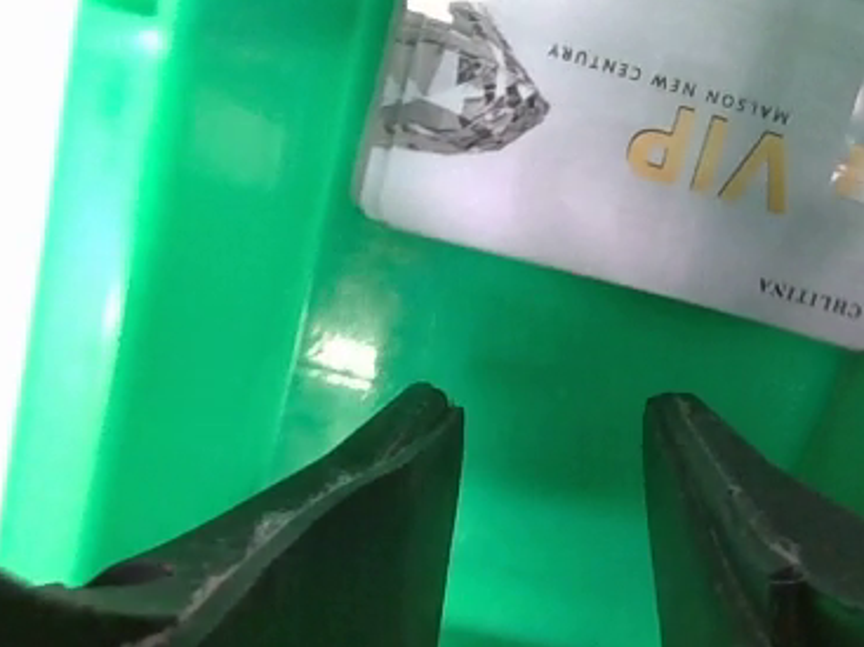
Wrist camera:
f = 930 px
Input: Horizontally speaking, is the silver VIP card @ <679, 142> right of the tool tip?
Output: Yes
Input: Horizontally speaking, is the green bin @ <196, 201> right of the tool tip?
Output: No
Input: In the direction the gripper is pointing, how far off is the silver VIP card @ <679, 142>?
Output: Approximately 2.8 cm
